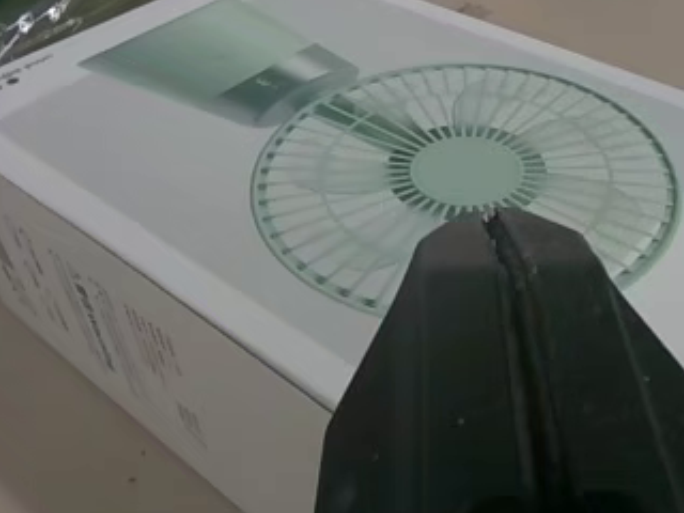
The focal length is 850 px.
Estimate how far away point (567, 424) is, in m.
0.061
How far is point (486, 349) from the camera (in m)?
0.068
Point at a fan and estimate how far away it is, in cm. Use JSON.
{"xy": [411, 150], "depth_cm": 22.5}
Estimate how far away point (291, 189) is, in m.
0.210
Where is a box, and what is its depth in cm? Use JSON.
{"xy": [197, 189], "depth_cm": 21.0}
